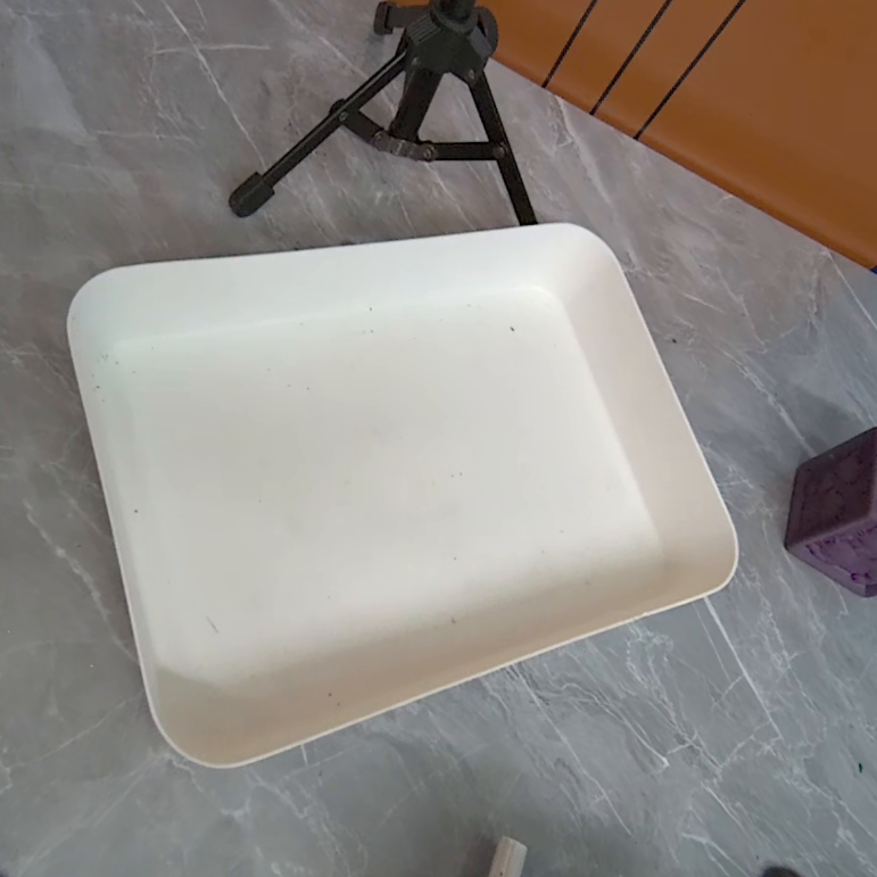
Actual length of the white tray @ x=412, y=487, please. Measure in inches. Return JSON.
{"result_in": 10.8}
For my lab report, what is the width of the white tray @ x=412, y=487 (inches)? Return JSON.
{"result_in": 7.6}
